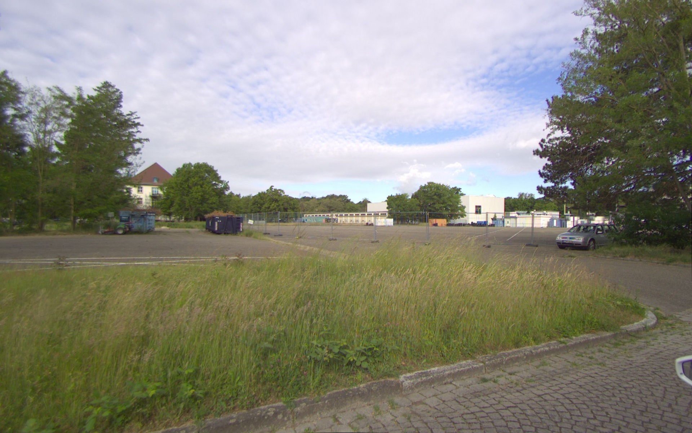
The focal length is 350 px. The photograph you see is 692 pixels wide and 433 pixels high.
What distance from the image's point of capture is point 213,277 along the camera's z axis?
20.0 ft

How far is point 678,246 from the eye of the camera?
16751 mm

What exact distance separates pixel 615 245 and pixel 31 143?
35362 mm

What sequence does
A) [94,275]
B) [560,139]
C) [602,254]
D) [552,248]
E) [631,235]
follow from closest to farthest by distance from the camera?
[94,275], [602,254], [631,235], [552,248], [560,139]

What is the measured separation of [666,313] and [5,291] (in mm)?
10652

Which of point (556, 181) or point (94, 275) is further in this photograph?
point (556, 181)

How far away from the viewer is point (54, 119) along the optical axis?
2608 cm

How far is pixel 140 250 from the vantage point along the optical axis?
13153mm

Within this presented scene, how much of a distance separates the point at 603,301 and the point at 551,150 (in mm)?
17412

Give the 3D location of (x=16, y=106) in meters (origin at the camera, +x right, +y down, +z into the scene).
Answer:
(-22.52, -7.31, 24.02)

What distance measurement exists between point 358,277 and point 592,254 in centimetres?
1578

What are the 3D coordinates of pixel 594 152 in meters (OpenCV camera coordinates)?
(15.16, -3.95, 21.83)

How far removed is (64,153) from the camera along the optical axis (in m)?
23.8

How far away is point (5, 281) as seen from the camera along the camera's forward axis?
5395mm

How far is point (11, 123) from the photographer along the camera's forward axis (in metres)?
21.4

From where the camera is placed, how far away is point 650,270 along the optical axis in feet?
37.0

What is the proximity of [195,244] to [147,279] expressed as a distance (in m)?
12.4

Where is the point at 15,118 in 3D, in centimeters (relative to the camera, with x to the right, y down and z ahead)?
(-2293, -662, 2444)

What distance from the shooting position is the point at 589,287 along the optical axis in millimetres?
6589

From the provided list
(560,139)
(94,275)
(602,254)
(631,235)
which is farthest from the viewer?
(560,139)

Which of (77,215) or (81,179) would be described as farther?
(77,215)

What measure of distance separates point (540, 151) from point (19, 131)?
34.0m

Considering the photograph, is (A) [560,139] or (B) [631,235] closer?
(B) [631,235]
